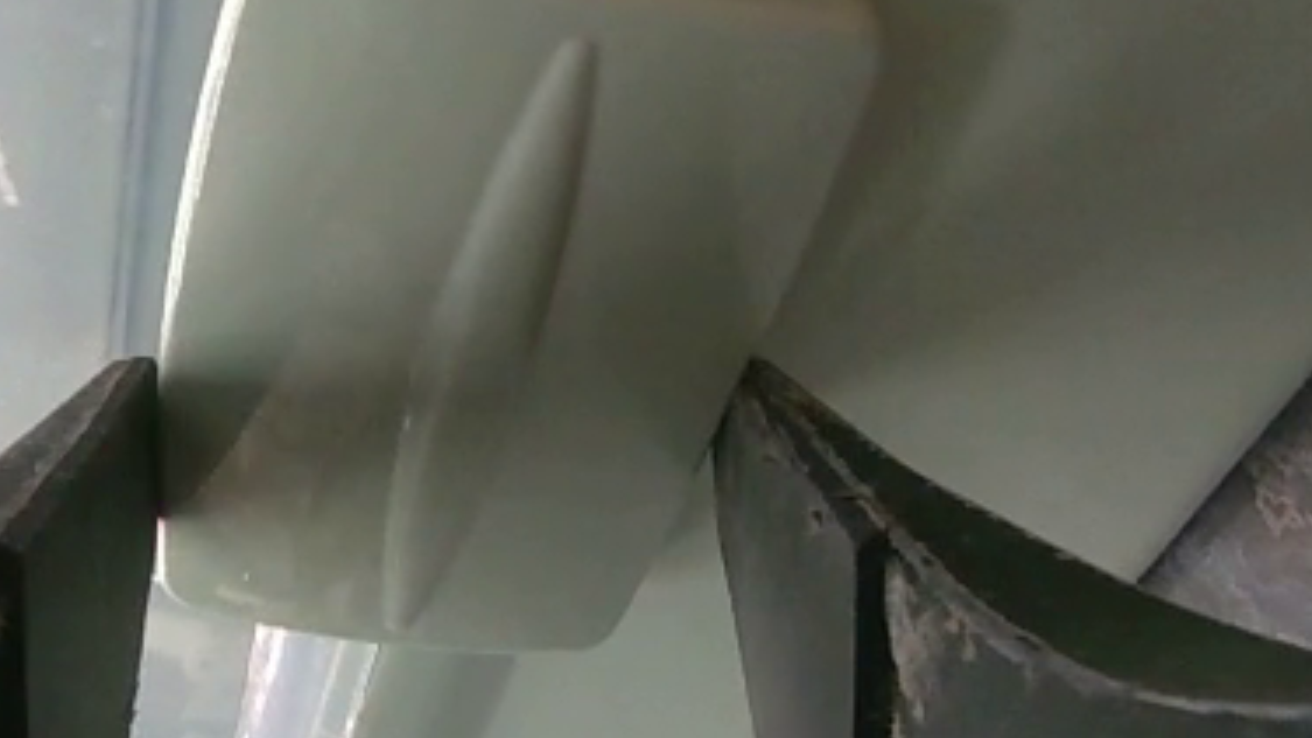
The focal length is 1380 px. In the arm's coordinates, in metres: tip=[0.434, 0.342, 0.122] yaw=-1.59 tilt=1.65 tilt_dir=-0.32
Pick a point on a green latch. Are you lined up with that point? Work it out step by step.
Green latch: pixel (502, 257)
Spot straight below the gripper: (1308, 569)
Error right in the image ≈ 0.026 m (measured in the arm's xy plane; from this camera angle, the point appears left of the landing spot)
Error up in the image ≈ -0.013 m (measured in the arm's xy plane; from this camera angle, the point appears above the landing spot)
Image right, in the arm's axes = (cos(yaw), sin(yaw)) = (cos(-1.59), sin(-1.59)) = (-0.019, -1.000)
Image up, in the arm's axes = (-sin(yaw), cos(yaw)) = (1.000, -0.019)
Move = error right · image right + error up · image up = 0.026 · (-0.019, -1.000) + (-0.013) · (1.000, -0.019) = (-0.013, -0.026) m
Goal = tip + move = (0.434, 0.342) + (-0.013, -0.026) = (0.421, 0.316) m
Distance to move = √((-0.013)² + (-0.026)²) = 0.029 m
Lined up (within 0.02 m)? 0.029 ≥ 0.02, so no
